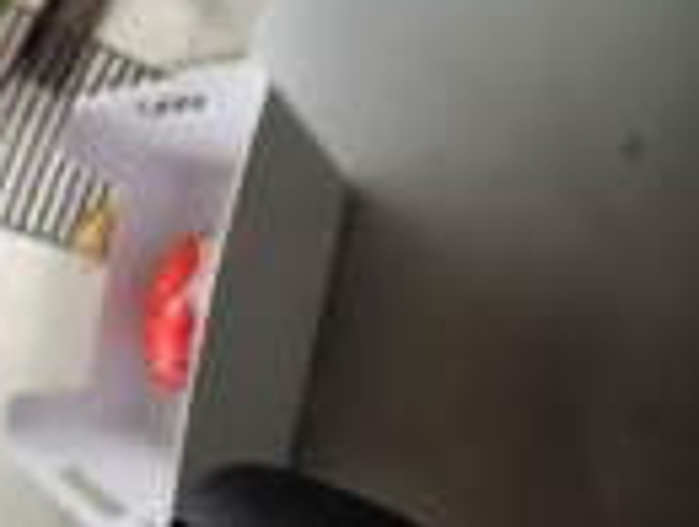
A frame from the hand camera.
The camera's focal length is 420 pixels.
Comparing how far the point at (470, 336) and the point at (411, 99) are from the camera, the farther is the point at (411, 99).
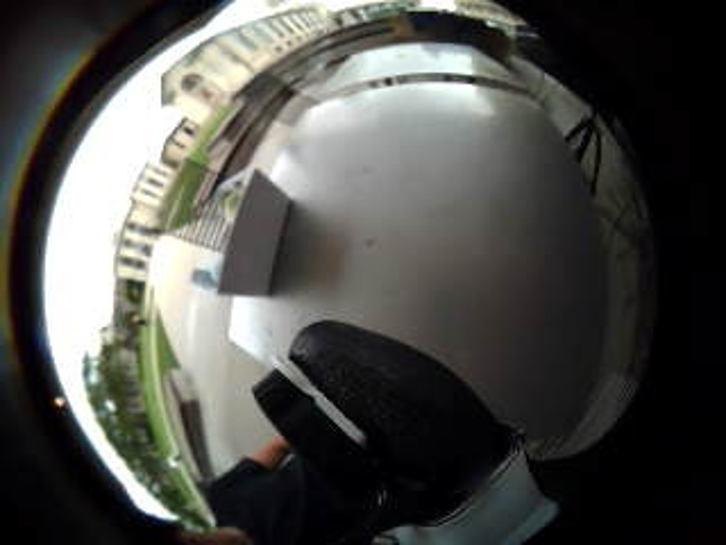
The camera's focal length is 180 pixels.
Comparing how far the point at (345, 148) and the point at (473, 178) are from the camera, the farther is the point at (345, 148).
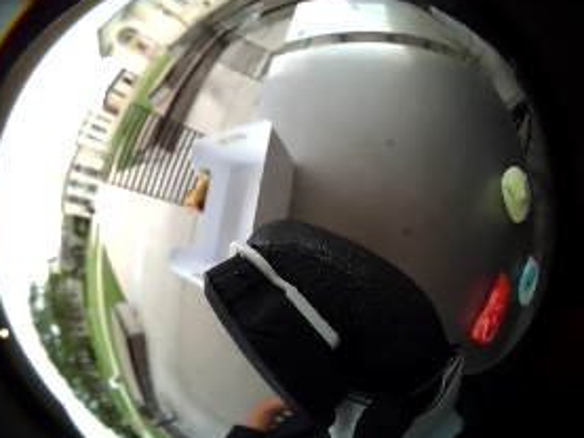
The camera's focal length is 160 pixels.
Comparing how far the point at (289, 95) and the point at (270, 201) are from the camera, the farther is the point at (289, 95).
